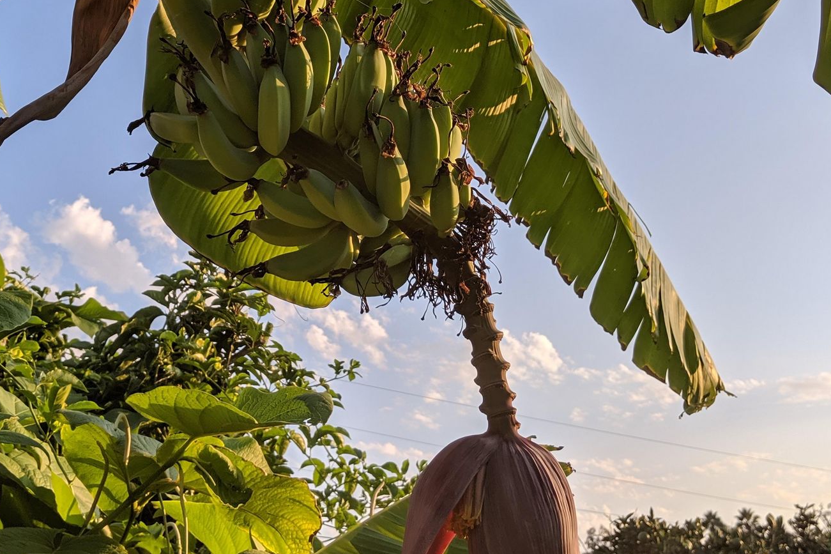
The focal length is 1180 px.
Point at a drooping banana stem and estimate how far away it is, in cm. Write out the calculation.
Location: (485, 350)
Endpoints: (466, 263), (505, 434)
Span in pixels = √((505 − 466)² + (434 − 263)²) = 175 px
Actual span ≈ 13.8 cm
Distance from the camera = focal length × actual span ÷ span in pixels = 1180 × 13.8 ÷ 175 = 93.1 cm
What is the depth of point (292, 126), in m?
1.091
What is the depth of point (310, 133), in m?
1.103
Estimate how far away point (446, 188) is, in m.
1.043
